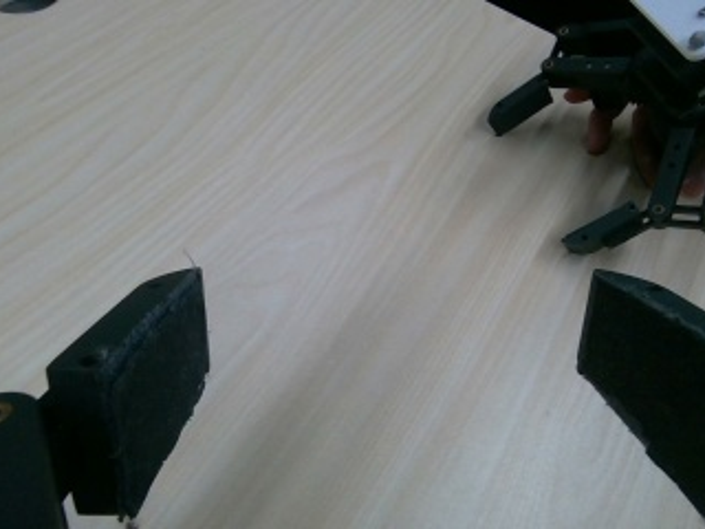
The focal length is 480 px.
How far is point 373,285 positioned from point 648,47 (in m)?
0.181

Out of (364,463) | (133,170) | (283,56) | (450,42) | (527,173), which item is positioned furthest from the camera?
(450,42)

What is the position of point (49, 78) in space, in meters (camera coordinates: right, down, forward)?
(-0.185, -0.114, 0.291)

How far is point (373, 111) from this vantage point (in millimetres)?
316

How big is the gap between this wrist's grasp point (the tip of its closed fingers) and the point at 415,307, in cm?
13.5

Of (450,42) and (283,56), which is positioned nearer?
(283,56)

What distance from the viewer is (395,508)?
0.197m

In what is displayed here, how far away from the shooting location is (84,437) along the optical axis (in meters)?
0.064

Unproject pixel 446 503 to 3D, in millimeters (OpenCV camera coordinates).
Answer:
(39, 101, 200)

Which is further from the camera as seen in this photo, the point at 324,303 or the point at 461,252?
the point at 461,252

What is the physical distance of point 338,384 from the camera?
0.721ft

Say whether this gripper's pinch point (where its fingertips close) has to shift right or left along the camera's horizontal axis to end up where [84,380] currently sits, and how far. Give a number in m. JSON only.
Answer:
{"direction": "left", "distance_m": 0.044}

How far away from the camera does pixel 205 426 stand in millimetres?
203

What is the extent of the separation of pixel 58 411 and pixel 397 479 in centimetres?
16.7

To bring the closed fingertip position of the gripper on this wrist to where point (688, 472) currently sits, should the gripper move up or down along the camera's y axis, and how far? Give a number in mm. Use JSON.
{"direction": "down", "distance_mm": 24}

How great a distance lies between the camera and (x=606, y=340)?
88 mm

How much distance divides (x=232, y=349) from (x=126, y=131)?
151 mm

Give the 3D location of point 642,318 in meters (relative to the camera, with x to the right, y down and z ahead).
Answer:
(0.049, 0.009, 0.080)

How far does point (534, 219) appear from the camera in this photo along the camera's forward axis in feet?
0.943

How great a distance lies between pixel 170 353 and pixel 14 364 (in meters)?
0.171

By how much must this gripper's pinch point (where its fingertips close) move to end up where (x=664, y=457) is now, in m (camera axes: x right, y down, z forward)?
(0.040, 0.023, -0.038)

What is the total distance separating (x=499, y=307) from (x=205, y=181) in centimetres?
17.4

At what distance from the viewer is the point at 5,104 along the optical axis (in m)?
0.275

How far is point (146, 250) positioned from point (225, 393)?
0.279ft

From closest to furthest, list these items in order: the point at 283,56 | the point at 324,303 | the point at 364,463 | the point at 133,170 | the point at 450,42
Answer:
the point at 364,463, the point at 324,303, the point at 133,170, the point at 283,56, the point at 450,42

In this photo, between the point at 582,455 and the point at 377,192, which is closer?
the point at 582,455

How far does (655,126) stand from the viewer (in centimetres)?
25.9
